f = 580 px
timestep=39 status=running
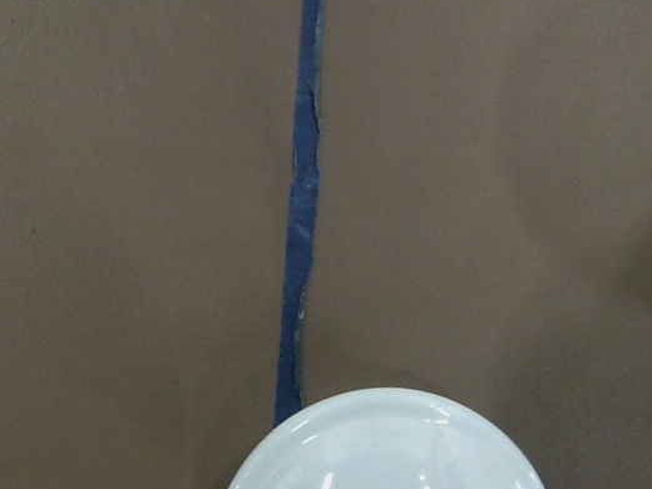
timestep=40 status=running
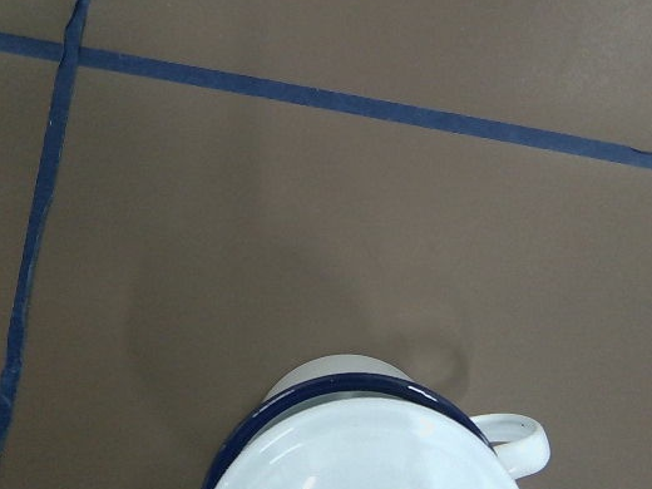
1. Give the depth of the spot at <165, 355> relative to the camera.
0.297 m.
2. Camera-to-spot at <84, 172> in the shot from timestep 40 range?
0.301 m.
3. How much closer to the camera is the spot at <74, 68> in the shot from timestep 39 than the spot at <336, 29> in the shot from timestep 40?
0.109 m.
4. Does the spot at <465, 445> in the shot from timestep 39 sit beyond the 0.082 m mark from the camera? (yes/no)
Yes.
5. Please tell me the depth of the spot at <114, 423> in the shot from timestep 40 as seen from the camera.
0.296 m.
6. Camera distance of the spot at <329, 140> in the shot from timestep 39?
0.195 m.
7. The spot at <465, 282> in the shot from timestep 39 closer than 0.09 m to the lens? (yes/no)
No.
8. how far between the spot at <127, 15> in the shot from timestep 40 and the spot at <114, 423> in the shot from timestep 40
0.207 m.
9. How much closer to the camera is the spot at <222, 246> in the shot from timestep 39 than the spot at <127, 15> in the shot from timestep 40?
0.112 m.
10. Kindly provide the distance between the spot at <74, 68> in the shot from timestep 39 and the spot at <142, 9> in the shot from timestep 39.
0.029 m.
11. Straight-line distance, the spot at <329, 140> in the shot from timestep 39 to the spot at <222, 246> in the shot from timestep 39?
0.050 m.
